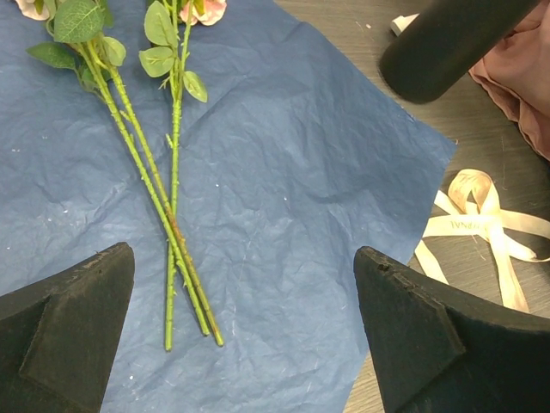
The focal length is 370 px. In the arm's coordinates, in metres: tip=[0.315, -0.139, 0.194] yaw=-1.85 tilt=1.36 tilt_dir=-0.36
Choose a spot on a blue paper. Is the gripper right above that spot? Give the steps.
Blue paper: pixel (314, 165)
Where the gripper would land: (177, 325)
Gap right in the picture ≈ 0.131 m
Gap up in the picture ≈ 0.174 m
Picture right, in the arm's axes = (cos(yaw), sin(yaw)) = (cos(-1.85), sin(-1.85)) = (-0.276, -0.961)
Picture up, in the arm's axes = (-sin(yaw), cos(yaw)) = (0.961, -0.276)
Move = gap right × picture right + gap up × picture up = 0.131 × (-0.276, -0.961) + 0.174 × (0.961, -0.276) = (0.131, -0.174) m
Goal = tip + move = (0.315, -0.139) + (0.131, -0.174) = (0.446, -0.313) m
Distance to move = √(0.131² + (-0.174)²) = 0.218 m
Lined up (within 0.02 m)? 0.218 ≥ 0.02, so no
